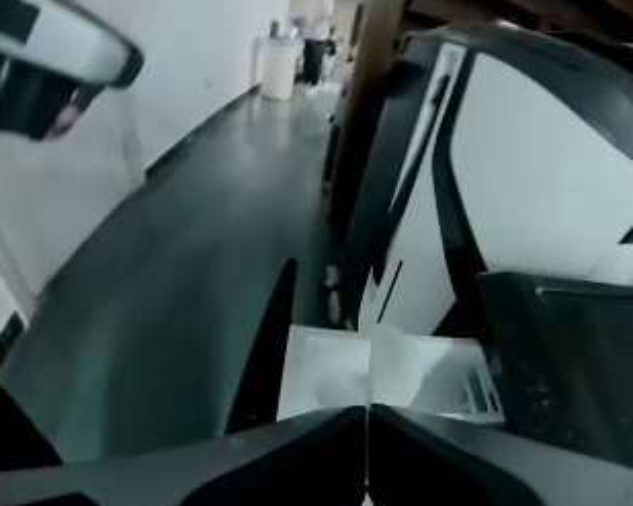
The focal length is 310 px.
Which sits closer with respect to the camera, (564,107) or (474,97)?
(564,107)

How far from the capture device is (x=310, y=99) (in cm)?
409.6

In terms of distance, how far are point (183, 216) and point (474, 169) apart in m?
1.573

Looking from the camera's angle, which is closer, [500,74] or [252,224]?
[500,74]

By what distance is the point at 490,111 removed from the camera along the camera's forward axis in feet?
1.299

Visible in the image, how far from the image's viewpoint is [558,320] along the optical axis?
0.189 metres

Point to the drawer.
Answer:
(394,373)

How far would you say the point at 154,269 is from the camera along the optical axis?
1.340 metres

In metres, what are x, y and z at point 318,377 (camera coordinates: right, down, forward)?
(0.000, 0.085, 0.202)

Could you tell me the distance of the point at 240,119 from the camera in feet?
9.939

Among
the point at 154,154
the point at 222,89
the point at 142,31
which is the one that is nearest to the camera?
the point at 142,31

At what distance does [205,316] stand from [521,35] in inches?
49.66

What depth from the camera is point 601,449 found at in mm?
115

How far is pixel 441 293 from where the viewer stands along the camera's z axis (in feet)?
1.733

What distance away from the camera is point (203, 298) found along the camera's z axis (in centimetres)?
126.1

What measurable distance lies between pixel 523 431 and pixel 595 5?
172.4 centimetres

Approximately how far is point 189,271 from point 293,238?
0.547m

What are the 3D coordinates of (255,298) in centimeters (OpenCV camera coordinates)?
(-25.9, 18.8, 129.5)
